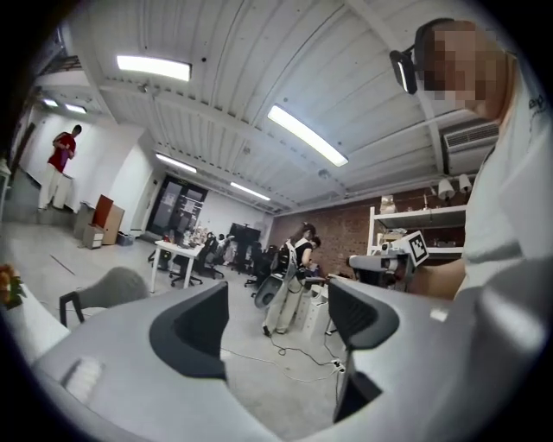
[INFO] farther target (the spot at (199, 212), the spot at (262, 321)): The spot at (199, 212)
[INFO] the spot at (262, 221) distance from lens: 5.41 metres
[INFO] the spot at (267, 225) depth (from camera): 5.51 metres
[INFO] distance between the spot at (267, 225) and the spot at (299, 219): 1.70 metres
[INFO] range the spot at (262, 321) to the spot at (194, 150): 4.04 metres
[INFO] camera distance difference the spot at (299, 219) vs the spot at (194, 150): 1.52 metres
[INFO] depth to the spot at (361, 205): 2.52 metres
